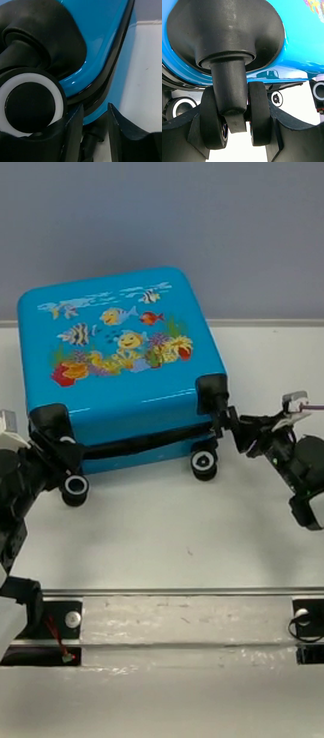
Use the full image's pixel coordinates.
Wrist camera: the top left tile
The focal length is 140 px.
Operator: Work out how far the gripper fingertips are from the white-ringed wheel at pixel [26, 103]. (in centimetres)
Robot: 6.8
